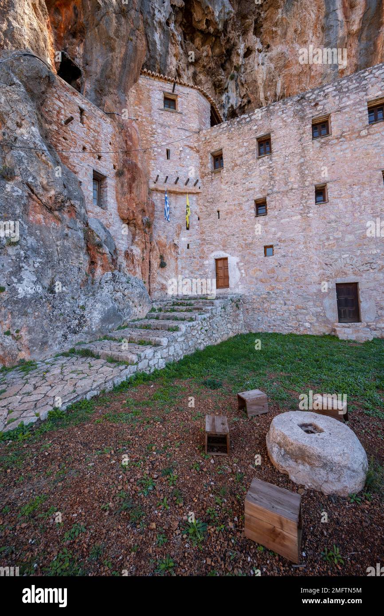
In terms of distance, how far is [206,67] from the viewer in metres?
15.5

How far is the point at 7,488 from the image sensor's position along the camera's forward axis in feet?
9.41

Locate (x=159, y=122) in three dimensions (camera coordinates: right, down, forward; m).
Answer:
(-1.86, -10.71, 13.58)

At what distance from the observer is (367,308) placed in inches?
406

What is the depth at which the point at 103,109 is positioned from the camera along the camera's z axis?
1127 cm

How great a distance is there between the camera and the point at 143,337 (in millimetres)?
7238

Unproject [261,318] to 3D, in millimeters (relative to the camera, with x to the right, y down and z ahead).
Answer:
(3718, 558, 12570)

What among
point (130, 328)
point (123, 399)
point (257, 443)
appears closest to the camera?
point (257, 443)

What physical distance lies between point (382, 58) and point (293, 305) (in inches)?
577

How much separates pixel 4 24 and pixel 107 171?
483cm

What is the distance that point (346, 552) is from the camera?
2127 mm

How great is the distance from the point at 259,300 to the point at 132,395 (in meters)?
9.29

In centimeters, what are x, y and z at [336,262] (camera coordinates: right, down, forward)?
(668, -213, 1087)

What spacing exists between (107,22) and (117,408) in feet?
51.8

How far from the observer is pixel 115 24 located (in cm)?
1048

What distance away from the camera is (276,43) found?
48.8 ft

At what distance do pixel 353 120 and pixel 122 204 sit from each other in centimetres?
1117

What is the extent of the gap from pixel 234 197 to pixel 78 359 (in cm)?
1178

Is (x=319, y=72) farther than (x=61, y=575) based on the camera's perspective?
Yes

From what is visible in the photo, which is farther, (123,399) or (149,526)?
(123,399)

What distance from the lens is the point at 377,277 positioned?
10.1 m

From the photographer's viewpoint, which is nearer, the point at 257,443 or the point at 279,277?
the point at 257,443

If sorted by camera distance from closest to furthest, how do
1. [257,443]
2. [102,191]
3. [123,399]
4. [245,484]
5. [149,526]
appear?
[149,526]
[245,484]
[257,443]
[123,399]
[102,191]
